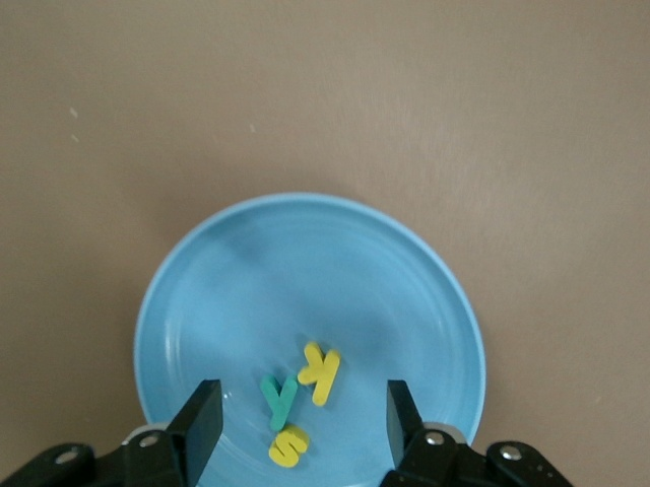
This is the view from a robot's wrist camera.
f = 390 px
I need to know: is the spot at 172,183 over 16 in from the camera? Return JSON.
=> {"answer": false}
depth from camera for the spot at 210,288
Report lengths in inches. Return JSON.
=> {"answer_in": 9.3}
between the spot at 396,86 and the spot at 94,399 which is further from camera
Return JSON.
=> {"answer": "spot at 94,399"}
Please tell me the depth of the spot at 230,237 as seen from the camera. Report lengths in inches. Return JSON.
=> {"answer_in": 8.9}
